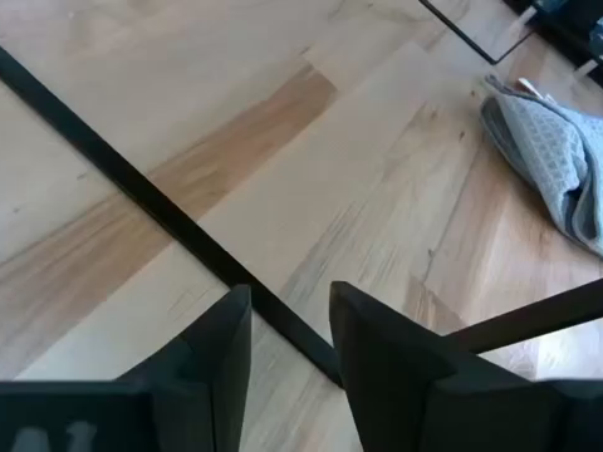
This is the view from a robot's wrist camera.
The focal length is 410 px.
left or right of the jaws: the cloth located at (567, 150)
Right, that's it.

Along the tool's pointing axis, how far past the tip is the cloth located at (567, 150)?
Around 7.4 inches to go.

